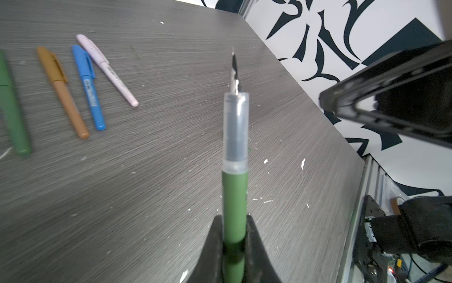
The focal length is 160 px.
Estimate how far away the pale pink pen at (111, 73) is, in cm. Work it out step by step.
Actual size ≈ 14.4 cm
Edge pixels: (79, 34), (137, 105)
Size in the image = √((137 − 79)² + (105 − 34)²) = 92 px
Depth = focal length × actual size ÷ size in the image = 160 × 14.4 ÷ 92 = 25.0 cm
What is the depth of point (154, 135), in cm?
23.8
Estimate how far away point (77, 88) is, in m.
0.219
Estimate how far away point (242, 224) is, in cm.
6.9
